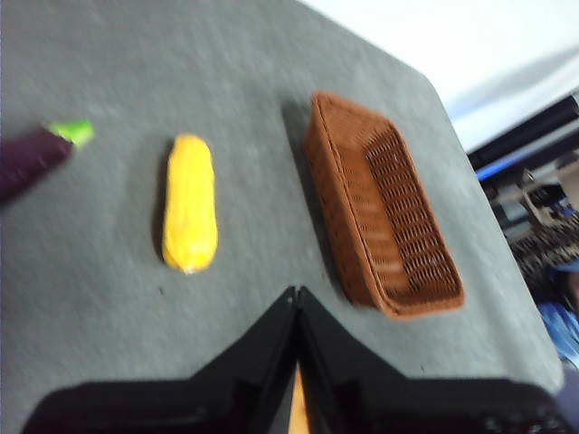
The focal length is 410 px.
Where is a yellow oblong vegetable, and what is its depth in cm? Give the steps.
Pixel: (190, 231)
Opposite edges: (166, 202), (213, 202)
Apparent span = 213 - 166 = 47 px
True span: about 3.8 cm
Distance from the camera = focal length * true span / apparent span = 410 * 3.8 / 47 = 33.1 cm
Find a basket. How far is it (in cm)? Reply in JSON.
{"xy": [394, 266], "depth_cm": 55.1}
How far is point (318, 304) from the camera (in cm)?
11.4
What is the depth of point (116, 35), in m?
0.41
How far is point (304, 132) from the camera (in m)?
0.56
